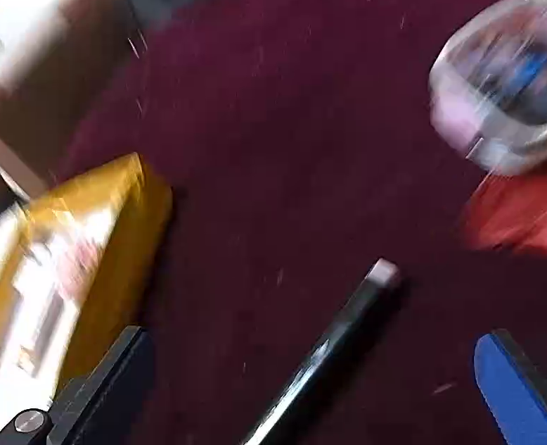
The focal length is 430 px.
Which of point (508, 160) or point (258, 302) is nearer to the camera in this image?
point (508, 160)

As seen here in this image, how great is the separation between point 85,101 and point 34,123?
254 millimetres

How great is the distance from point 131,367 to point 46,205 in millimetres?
382

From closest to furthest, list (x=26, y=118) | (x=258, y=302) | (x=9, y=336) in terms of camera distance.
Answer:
(x=258, y=302)
(x=9, y=336)
(x=26, y=118)

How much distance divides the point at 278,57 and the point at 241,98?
5.7cm

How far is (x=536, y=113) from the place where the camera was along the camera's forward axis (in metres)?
0.142

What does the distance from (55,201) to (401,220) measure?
35.2 cm

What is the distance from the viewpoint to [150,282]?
0.981 ft

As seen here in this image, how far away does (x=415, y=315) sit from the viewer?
0.177 meters

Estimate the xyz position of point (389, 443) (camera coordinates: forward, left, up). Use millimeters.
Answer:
(151, -44, -88)

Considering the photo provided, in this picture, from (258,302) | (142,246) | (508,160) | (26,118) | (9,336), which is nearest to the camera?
(508,160)

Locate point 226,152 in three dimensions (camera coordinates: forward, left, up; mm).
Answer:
(339, 37, 55)

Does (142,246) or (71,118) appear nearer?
(142,246)

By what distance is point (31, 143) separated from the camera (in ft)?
4.357

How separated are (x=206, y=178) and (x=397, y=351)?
0.212m

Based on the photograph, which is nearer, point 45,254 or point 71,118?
point 45,254

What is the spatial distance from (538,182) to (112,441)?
17.1cm

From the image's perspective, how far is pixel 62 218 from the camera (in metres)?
0.416

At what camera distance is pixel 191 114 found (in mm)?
419

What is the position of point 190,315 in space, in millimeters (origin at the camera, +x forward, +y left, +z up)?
(257, 51, -56)

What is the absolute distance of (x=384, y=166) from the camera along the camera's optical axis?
0.236 meters

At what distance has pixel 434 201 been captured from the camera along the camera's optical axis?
0.667 feet

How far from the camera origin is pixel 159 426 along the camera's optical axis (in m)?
0.220
